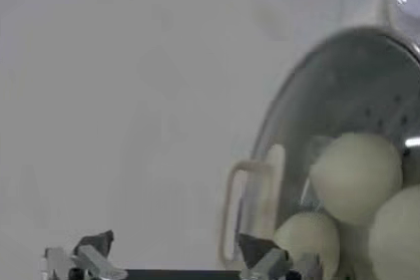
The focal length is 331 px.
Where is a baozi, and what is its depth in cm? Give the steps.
Position in the image: (357, 174)
Edges: (324, 208), (387, 140)
Size in the image = sqrt((387 - 324)^2 + (208 - 140)^2) = 93 px
Real size: about 7.2 cm
Depth = focal length * real size / size in the image = 331 * 7.2 / 93 = 25.6 cm
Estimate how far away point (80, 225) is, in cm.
60.9
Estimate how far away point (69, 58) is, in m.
0.619
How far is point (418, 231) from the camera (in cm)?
18.2
